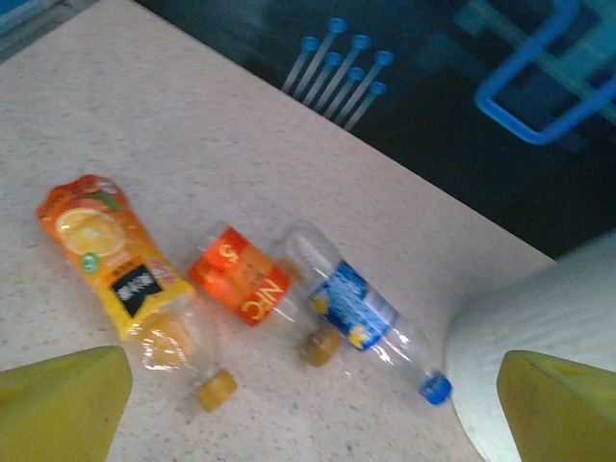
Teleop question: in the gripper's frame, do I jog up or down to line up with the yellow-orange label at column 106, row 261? down
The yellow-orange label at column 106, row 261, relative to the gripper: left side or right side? left
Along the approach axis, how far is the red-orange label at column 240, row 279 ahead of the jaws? 19.1 cm
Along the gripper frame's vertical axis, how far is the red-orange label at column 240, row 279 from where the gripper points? down 10.6 cm
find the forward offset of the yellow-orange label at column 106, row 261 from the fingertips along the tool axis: 16.2 cm
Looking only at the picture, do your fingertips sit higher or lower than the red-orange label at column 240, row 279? lower
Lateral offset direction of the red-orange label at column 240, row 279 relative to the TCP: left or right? left
